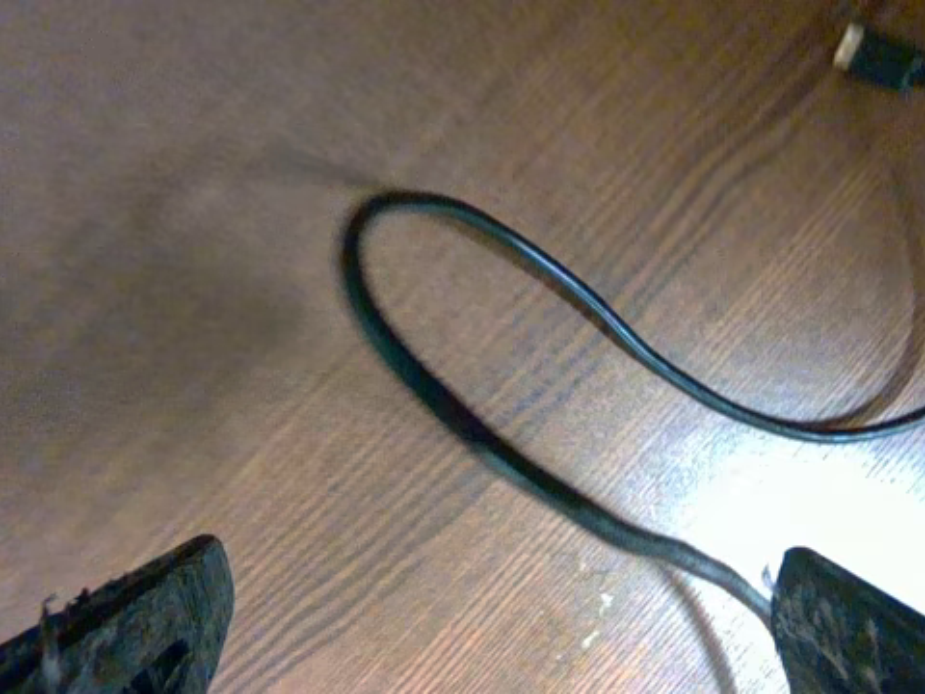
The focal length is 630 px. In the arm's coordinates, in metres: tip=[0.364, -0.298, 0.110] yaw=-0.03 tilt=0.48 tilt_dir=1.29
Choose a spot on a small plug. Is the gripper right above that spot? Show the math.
Small plug: pixel (873, 56)
Going straight down, the gripper lands at: (462, 459)
Offset right in the image ~ 0.150 m
Offset up in the image ~ 0.148 m
Image right, in the arm's axes = (cos(yaw), sin(yaw)) = (cos(-0.03), sin(-0.03)) = (1.000, -0.030)
Image up, in the arm's axes = (-sin(yaw), cos(yaw)) = (0.030, 1.000)
Move = offset right * image right + offset up * image up = 0.150 * (1.000, -0.030) + 0.148 * (0.030, 1.000) = (0.154, 0.143) m
Goal = tip + move = (0.364, -0.298) + (0.154, 0.143) = (0.518, -0.155) m
Distance to move = sqrt(0.154**2 + 0.143**2) = 0.210 m
Lined up (within 0.02 m)? 0.210 >= 0.02, so no
